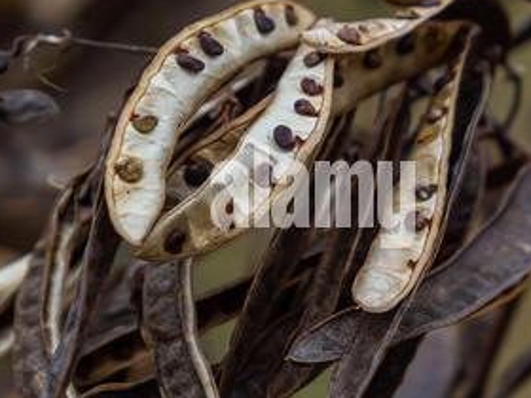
1. How far does the camera sit from the curved seed pod at (414, 211)?
Options: 52 centimetres | 31 centimetres
52 centimetres
2. How far does the camera sit from the point at (414, 309)?
Options: 83 centimetres | 133 centimetres | 52 centimetres | 32 centimetres
52 centimetres
3. How far does the camera sit from the point at (48, 313)?
Options: 8 centimetres | 15 centimetres | 29 centimetres | 53 centimetres
53 centimetres
